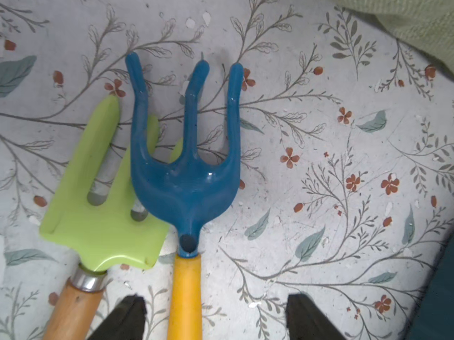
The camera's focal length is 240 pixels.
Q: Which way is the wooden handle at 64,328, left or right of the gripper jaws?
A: Easy: left.
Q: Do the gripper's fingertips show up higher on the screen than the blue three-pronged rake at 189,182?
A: No.
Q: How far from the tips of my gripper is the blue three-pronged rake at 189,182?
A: Around 7.1 centimetres to the blue three-pronged rake at 189,182.
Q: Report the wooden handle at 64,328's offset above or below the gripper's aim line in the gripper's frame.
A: Target offset 4.4 centimetres down.
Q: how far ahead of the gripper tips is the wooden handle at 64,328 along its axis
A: 1.9 centimetres more.
